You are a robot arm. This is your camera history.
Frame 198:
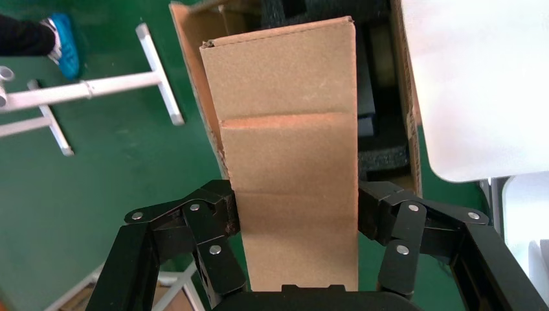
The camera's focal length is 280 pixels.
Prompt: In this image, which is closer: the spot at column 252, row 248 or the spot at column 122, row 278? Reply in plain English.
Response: The spot at column 122, row 278 is nearer the lens.

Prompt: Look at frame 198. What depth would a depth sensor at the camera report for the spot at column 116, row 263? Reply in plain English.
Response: About 0.089 metres.

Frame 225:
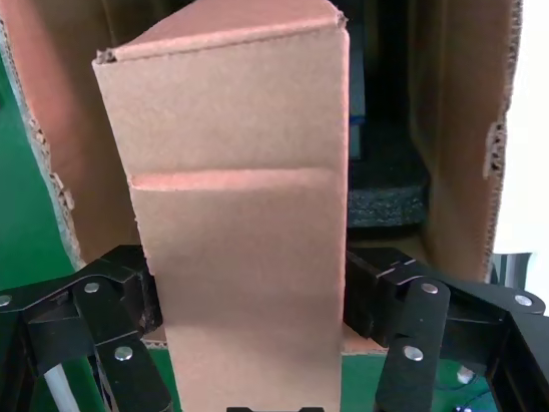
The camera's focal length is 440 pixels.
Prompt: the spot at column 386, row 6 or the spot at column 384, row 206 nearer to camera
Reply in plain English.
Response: the spot at column 384, row 206

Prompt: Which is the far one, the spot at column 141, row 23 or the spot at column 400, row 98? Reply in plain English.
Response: Probably the spot at column 400, row 98.

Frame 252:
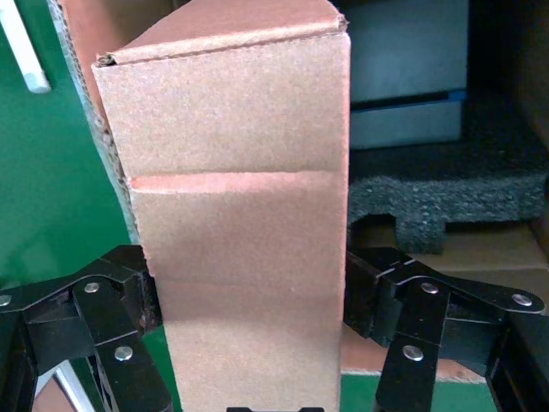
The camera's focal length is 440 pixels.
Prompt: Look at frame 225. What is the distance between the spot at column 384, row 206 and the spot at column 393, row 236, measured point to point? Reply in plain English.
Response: I get 0.073 metres.

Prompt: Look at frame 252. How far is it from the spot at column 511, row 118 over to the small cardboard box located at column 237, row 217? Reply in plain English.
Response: They're about 0.413 metres apart.

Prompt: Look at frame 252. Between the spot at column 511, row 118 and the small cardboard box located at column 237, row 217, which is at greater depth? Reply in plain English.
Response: The spot at column 511, row 118 is the farther one.

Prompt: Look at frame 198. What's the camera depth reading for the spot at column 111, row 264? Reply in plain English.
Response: Maybe 0.089 metres.

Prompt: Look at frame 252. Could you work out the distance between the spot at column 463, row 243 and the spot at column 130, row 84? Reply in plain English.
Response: It's about 0.410 metres.

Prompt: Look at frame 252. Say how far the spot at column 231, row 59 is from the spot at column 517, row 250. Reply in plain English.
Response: Roughly 0.407 metres.

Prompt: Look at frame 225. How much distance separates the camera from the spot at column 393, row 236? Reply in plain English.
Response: 0.496 metres from the camera.

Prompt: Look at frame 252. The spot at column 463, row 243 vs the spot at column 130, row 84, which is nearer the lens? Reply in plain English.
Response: Looks like the spot at column 130, row 84.

